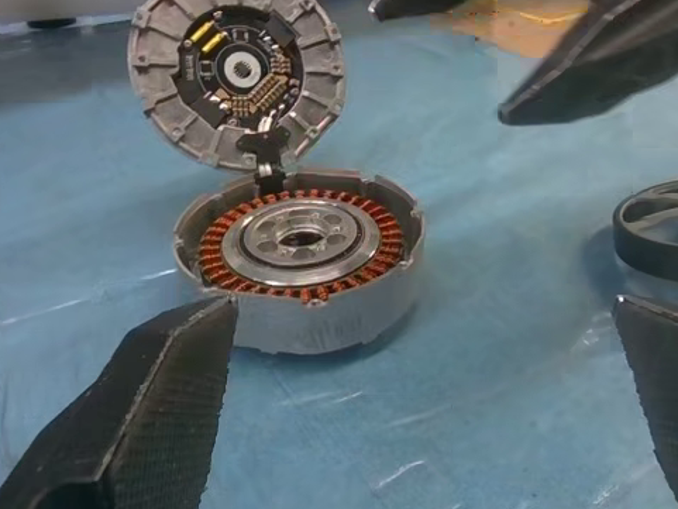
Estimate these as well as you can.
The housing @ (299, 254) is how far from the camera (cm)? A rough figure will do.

20 centimeters

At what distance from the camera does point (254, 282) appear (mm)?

188 millimeters

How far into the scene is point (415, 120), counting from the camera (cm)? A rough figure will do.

37 centimeters

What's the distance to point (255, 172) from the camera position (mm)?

240 millimeters

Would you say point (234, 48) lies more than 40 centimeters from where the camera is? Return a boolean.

False

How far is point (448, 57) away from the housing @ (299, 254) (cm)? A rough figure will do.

35 centimeters

